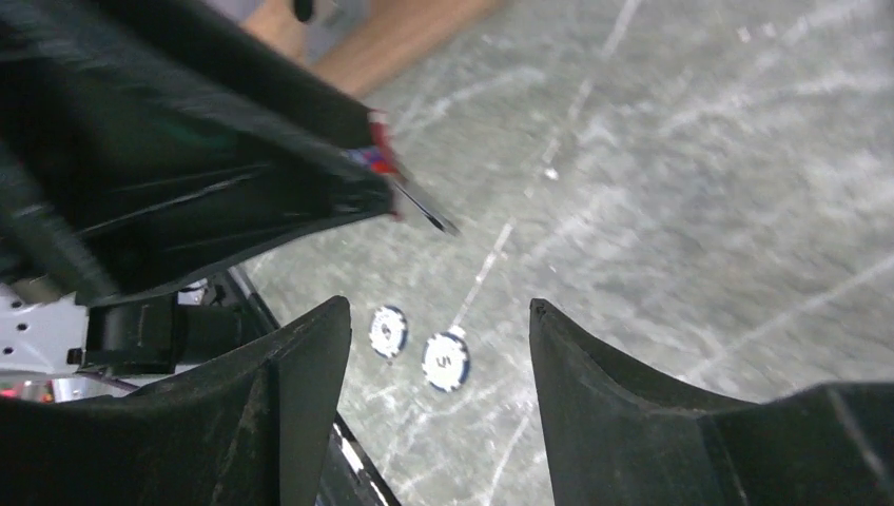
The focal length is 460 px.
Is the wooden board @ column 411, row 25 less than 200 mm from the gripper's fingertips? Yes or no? no
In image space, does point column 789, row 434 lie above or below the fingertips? below
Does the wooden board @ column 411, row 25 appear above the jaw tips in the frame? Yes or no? yes
